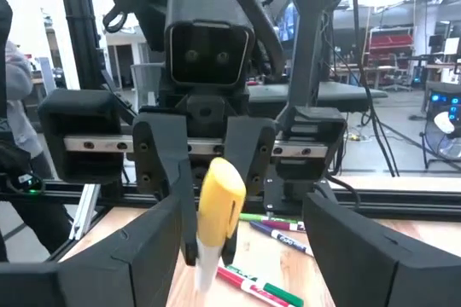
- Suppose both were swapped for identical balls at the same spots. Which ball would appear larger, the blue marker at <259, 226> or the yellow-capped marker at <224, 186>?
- The yellow-capped marker
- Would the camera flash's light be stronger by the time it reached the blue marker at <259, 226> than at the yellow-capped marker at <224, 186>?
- No
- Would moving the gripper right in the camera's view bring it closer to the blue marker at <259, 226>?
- Yes
